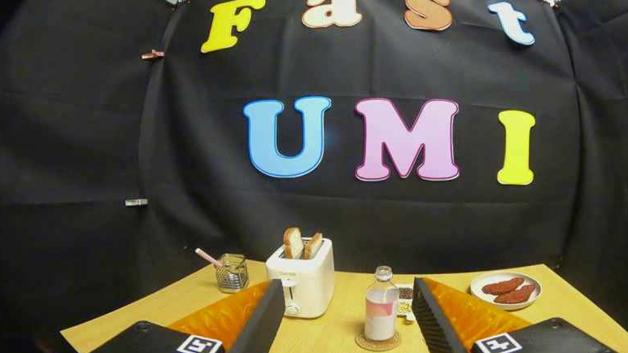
(1) Taking depth into account, what's the distance between the spot at [250, 198] and the spot at [553, 233]?
A: 183cm B: 120cm
Solution: B
(2) The spot at [384, 65] is how far from the spot at [563, 246]?
A: 60cm B: 32cm C: 113cm D: 213cm
Solution: C
(3) Camera-to-spot at [563, 246] range?
A: 71cm B: 130cm
Solution: A
(4) Work out how far the spot at [326, 27] is from the camera's viewpoint.
A: 122cm B: 85cm
Solution: B
(5) What's the camera's distance to the spot at [250, 198]?
A: 139cm B: 92cm C: 60cm
Solution: B
